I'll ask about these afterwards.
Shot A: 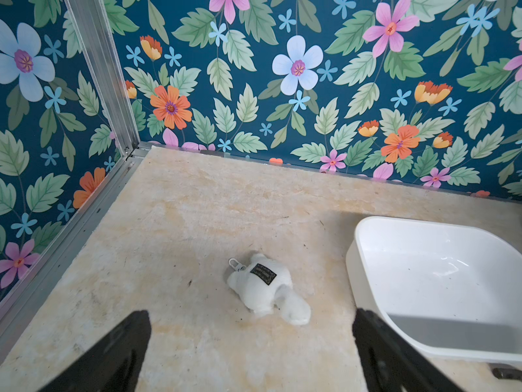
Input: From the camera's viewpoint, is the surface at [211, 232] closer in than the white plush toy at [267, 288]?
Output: no
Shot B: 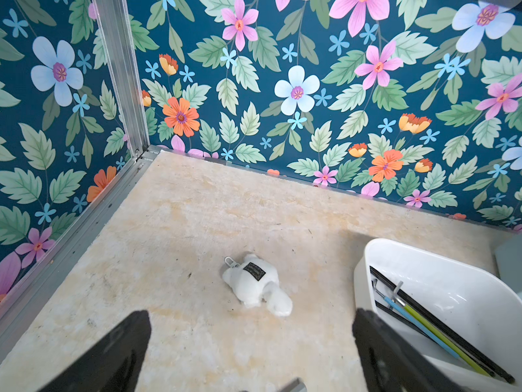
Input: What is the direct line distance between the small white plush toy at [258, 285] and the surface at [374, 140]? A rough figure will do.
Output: roughly 390 millimeters
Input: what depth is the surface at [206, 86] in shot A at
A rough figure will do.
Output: roughly 422 millimeters
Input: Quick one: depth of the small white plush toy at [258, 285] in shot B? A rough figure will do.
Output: roughly 297 millimeters
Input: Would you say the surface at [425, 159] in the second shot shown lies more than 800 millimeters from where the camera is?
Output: no
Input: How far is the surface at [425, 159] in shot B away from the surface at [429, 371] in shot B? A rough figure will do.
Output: roughly 553 millimeters
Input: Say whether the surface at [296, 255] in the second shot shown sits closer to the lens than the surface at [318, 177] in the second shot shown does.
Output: yes
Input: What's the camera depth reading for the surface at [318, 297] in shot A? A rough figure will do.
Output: roughly 298 millimeters
